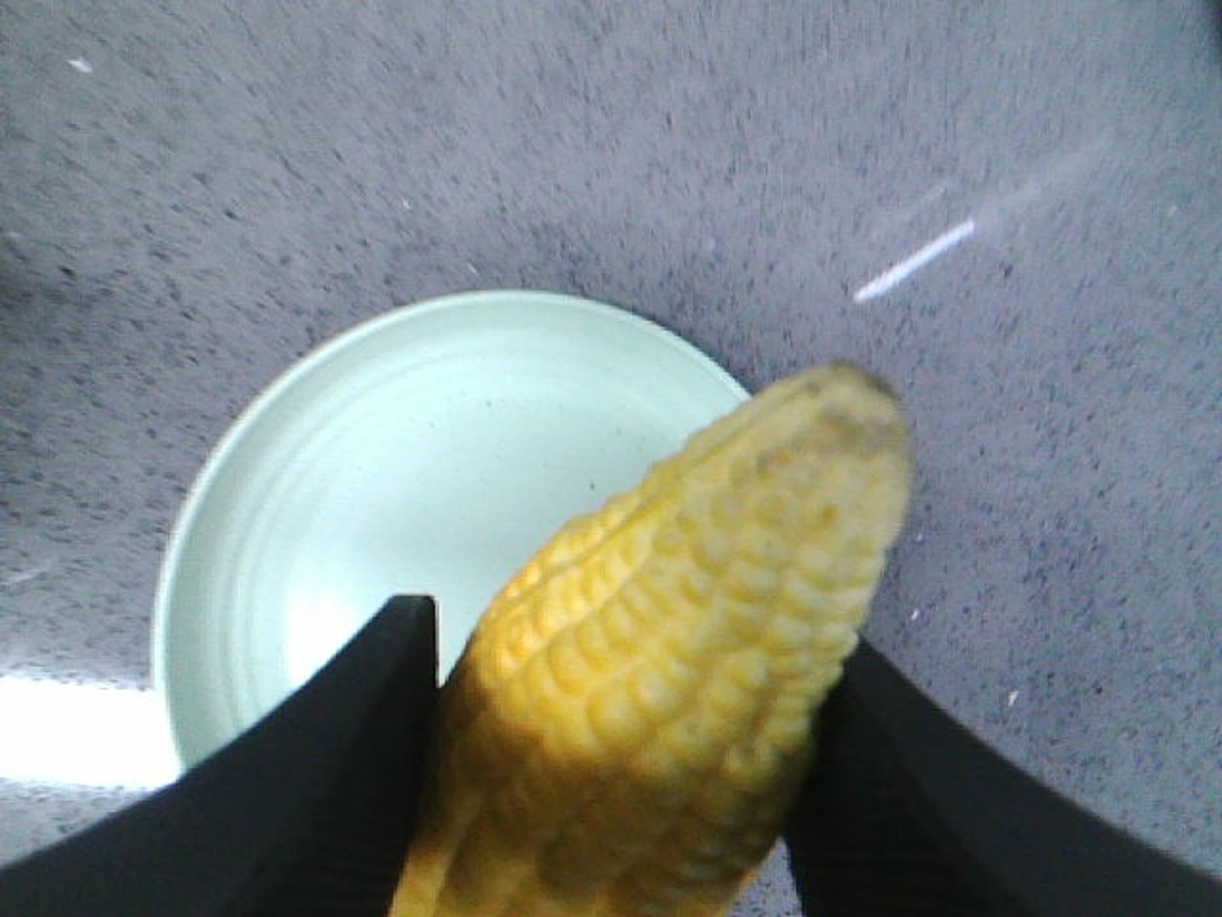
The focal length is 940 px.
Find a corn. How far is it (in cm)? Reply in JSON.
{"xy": [634, 692], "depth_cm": 9.3}
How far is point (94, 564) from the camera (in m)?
0.277
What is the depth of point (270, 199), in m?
0.298
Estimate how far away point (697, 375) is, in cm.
29.2
